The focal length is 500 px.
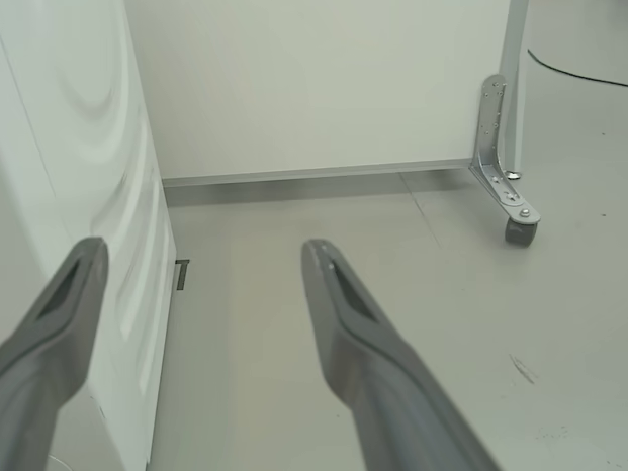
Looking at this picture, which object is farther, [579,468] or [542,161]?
[542,161]

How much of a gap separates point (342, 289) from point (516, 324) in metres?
0.693

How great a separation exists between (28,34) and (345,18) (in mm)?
571

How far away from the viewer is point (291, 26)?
766 mm

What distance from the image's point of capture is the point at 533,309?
76.0 cm

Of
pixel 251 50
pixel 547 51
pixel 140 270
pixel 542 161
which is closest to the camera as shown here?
pixel 140 270

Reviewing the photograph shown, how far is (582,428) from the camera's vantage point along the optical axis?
615mm

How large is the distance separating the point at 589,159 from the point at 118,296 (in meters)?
0.975

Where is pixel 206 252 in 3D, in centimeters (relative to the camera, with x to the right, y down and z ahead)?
(-18.4, 3.1, 85.6)

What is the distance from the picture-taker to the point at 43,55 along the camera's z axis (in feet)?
1.028

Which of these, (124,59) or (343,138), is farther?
(343,138)

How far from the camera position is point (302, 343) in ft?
2.273

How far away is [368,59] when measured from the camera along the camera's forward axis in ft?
2.681

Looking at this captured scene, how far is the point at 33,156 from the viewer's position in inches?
11.28

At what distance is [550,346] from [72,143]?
2.042ft

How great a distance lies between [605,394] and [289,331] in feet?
1.177

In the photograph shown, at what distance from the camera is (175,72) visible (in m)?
0.780

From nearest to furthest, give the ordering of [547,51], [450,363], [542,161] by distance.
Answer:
[450,363], [542,161], [547,51]

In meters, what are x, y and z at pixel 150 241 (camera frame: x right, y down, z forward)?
(-0.209, 0.009, 0.621)

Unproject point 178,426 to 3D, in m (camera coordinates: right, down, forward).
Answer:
(-0.158, 0.227, 0.582)

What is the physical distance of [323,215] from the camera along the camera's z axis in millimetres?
947

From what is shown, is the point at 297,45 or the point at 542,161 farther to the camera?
the point at 542,161

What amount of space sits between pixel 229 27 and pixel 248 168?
258 mm
